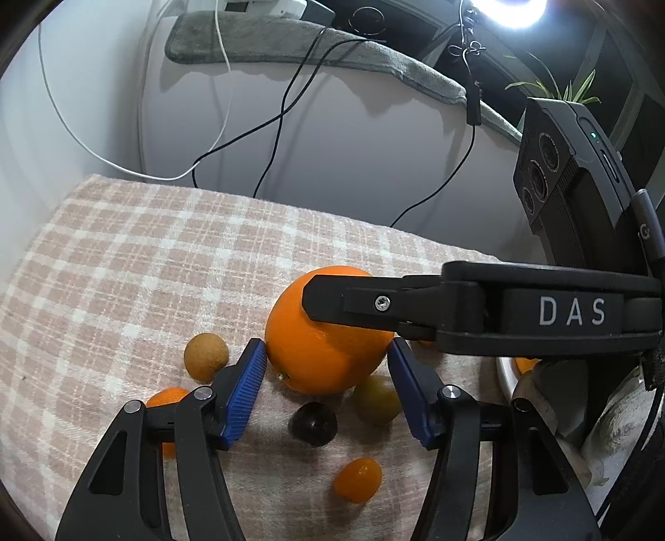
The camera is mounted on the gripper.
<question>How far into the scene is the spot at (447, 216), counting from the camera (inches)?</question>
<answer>18.1 inches, roughly.</answer>
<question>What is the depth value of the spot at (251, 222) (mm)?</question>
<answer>Maybe 212 millimetres.</answer>
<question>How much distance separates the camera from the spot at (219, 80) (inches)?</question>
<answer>Looks like 9.8 inches.</answer>
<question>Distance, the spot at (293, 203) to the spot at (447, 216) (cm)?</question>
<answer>It's about 30.0 centimetres.</answer>
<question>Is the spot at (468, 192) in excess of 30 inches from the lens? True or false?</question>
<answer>false</answer>
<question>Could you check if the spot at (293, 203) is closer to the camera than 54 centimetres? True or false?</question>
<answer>true</answer>
